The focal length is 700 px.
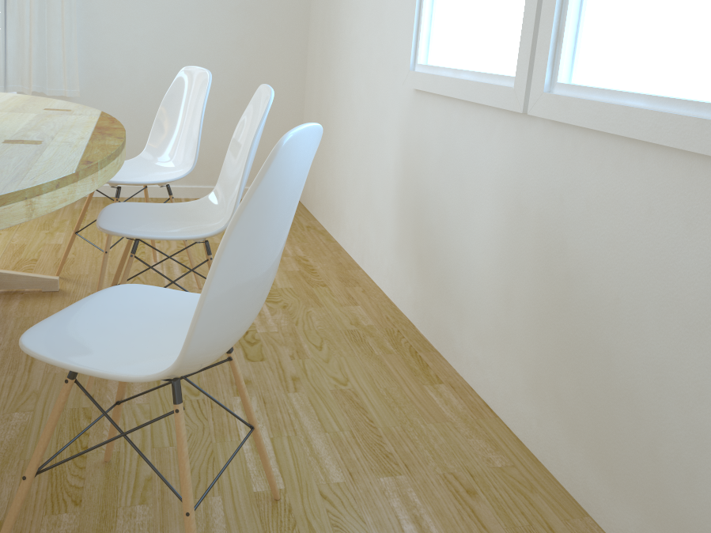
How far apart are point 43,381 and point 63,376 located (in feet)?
0.19

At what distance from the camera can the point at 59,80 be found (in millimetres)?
3960

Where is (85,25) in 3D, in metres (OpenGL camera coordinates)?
(-1.57, 1.40, -3.98)

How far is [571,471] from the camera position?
179cm

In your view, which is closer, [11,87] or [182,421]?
[182,421]

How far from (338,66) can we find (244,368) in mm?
2028

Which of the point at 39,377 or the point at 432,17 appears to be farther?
the point at 432,17

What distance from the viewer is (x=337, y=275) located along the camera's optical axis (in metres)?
3.25

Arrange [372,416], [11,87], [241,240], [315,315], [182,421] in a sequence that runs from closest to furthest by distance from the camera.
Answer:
[241,240], [182,421], [372,416], [315,315], [11,87]

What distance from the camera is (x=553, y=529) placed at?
65.3 inches

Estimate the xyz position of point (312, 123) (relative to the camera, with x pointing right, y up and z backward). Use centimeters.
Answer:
(-8, 25, -123)

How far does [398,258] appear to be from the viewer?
291 centimetres

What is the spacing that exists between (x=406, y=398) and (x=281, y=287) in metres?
1.02

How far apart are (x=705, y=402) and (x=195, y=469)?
1.16 metres

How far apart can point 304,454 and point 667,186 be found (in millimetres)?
1099

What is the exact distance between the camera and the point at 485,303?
219 cm

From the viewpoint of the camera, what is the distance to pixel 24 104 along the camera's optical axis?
2.55 metres

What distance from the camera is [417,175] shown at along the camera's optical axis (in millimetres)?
2693

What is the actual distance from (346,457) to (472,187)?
93 centimetres

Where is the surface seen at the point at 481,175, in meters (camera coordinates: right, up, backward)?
(0.40, 0.29, -2.19)

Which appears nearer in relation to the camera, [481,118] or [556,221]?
[556,221]

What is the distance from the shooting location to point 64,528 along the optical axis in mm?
1532

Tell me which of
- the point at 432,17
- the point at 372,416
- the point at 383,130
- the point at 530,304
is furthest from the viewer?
the point at 383,130
